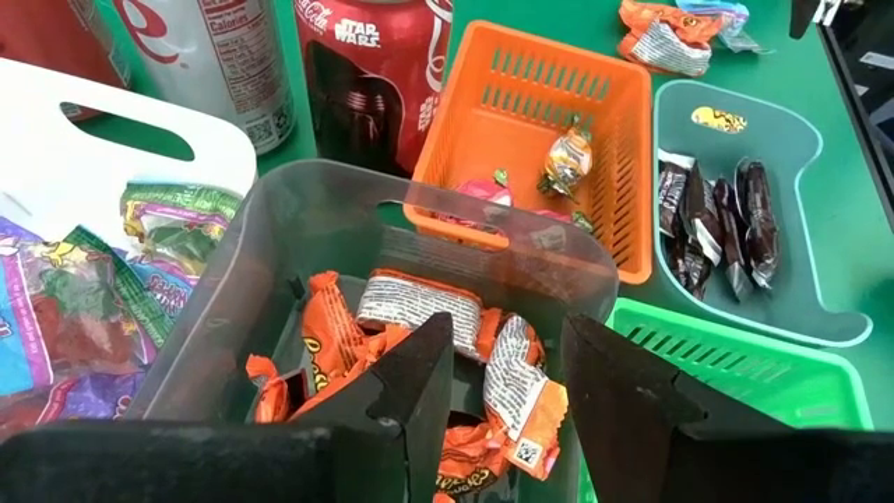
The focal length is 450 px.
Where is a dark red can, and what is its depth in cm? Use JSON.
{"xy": [373, 41], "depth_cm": 17.1}
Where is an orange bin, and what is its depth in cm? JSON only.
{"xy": [528, 81], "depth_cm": 29.0}
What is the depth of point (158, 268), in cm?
20.3
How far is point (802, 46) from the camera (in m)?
0.42
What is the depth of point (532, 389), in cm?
17.1
